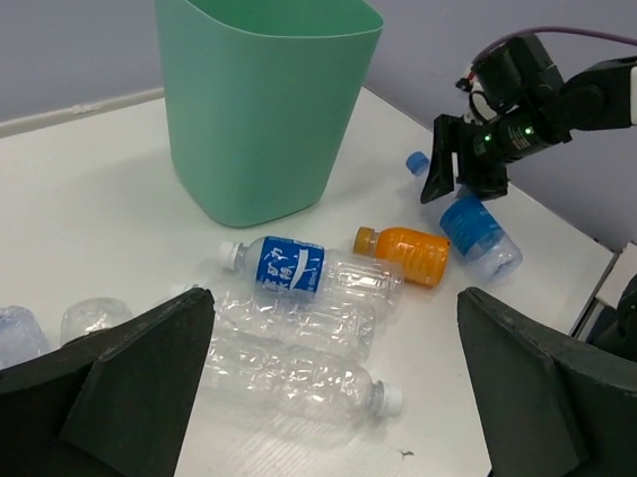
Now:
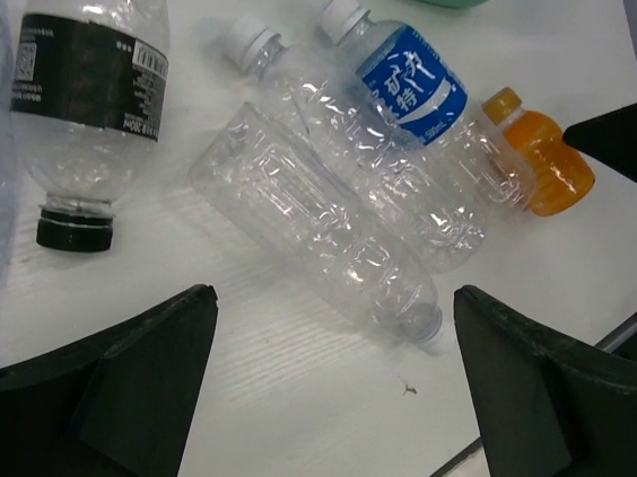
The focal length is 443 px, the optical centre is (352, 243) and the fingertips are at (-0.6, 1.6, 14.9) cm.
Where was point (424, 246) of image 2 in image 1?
[340, 347]
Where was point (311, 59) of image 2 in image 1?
[228, 285]
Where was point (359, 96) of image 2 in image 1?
[258, 287]
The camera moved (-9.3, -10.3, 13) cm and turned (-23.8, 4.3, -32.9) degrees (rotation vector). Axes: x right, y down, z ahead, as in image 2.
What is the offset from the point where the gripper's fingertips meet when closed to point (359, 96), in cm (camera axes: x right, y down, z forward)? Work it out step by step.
Same point in image 1: (258, 287)
Lens distortion: small
With the camera's turn undone = (258, 287) rotated by (23.8, -4.3, 32.9) degrees = (261, 32)
Parallax in x = 261 - 359 = -98 px
Pixels from centre = 261 - 352 = -91 px
Depth = (focal length × move right - pixels from centre × move ahead) / parallax = (443 × (-9.3) - (-91) × 13) / (-98) = (-4119.9 - (-1183)) / (-98) = -2936.9 / (-98) = 30.0 cm
Right of the camera = (x - centre x) × depth / focal length = (359 - 352) × 30.0 / 443 = 0.5 cm
Down from the camera = (y - centre y) × depth / focal length = (96 - 243) × 30.0 / 443 = -10.0 cm
Offset = (right, down, depth) - fingertips = (0.5, -10.0, 30.0) - (-0.6, 1.6, 14.9) = (1.1, -11.6, 15.1) cm
If I closed now, would that point be between the fingertips? no
